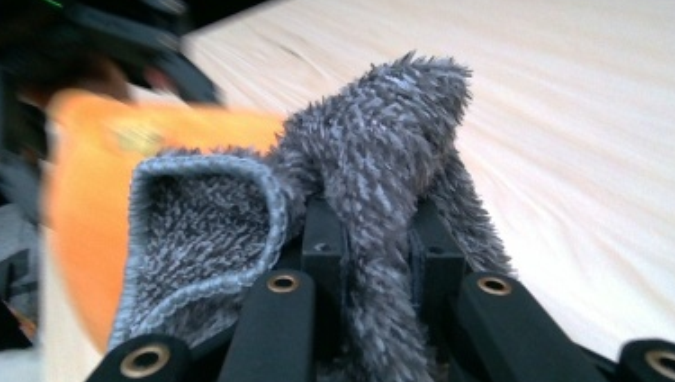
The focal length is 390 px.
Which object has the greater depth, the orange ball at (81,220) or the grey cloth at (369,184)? My answer is the orange ball.
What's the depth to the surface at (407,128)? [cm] Estimated at 8.7 centimeters.
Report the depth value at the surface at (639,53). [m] The surface at (639,53) sits about 0.296 meters away.
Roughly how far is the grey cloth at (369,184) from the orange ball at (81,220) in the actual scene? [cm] Around 10.3 centimeters, point to point.
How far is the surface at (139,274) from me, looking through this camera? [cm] 8.7 centimeters from the camera.
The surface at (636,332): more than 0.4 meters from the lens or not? nope
